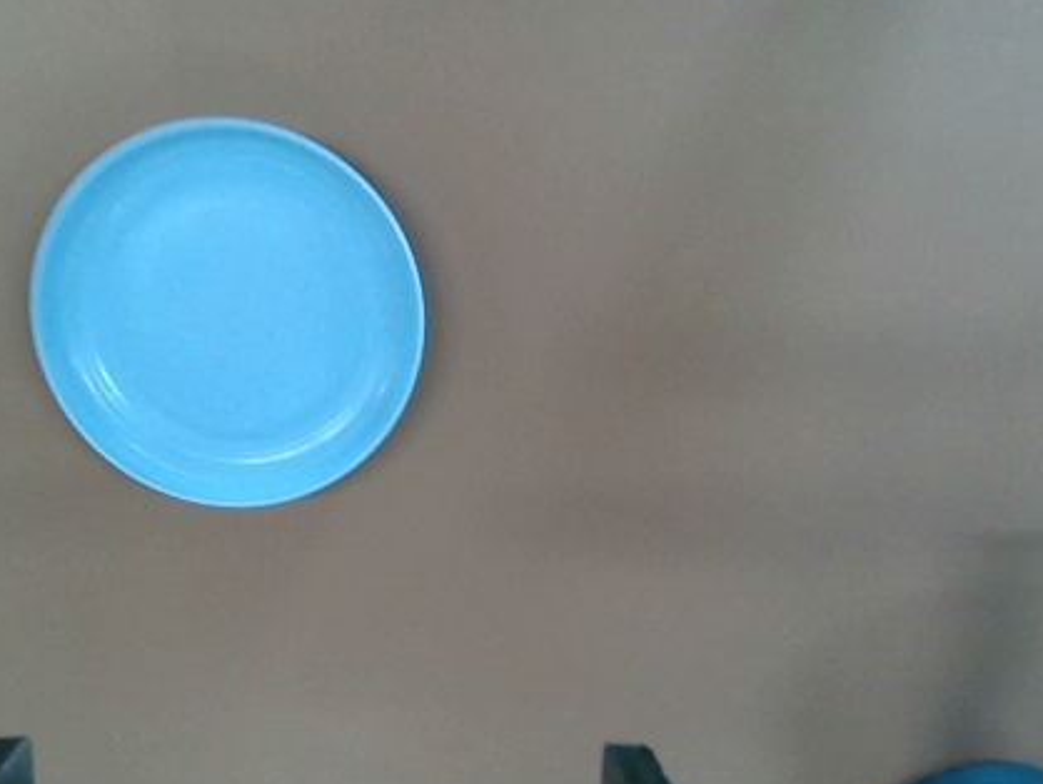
Prompt: The blue plate width? Roughly is fine. Spell it out.
Response: Twenty centimetres.

Prompt: Guess how far the blue plate is from the lens. Roughly is fine. Spell it out.
Response: Fifty centimetres.

